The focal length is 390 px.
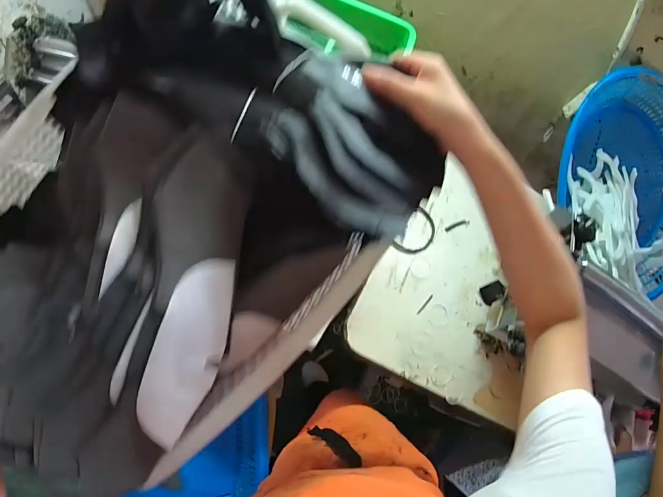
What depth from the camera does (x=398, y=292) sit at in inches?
29.55

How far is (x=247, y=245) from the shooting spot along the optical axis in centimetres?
33.1

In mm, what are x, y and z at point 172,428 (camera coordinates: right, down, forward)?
(-126, 158, 288)

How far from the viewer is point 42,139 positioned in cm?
32.2

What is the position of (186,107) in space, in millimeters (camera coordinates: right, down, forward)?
(-117, -119, 295)

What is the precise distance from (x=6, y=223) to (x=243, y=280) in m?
0.291

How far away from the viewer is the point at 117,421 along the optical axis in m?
0.269

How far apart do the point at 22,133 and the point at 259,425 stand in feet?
2.797

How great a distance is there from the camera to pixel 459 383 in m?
0.698

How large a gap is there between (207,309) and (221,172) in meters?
0.113

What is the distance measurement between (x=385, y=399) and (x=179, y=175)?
1.260 m

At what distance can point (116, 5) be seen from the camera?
0.957ft

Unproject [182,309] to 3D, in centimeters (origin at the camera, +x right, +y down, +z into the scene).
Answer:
(-11.6, 4.9, 28.9)

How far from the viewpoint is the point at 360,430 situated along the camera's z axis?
59.0 centimetres

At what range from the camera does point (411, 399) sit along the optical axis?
130.0cm

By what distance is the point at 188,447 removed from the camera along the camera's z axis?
30.2 cm
